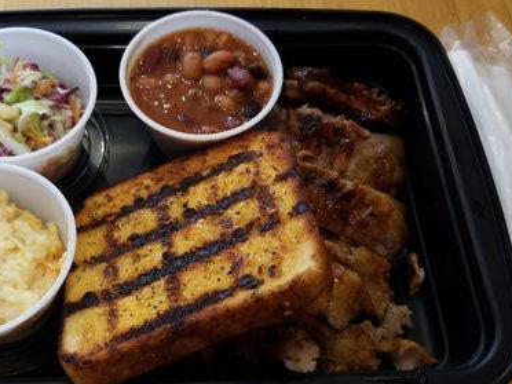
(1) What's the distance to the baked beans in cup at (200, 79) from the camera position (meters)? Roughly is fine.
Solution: 0.36 meters
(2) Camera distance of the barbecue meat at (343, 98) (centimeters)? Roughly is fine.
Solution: 38 centimeters
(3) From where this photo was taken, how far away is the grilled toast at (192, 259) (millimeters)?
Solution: 314 millimeters
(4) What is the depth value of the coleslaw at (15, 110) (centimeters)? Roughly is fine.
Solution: 35 centimeters
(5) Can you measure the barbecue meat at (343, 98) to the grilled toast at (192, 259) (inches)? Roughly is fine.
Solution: 5 inches
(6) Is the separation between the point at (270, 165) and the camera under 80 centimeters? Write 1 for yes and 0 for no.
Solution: 1
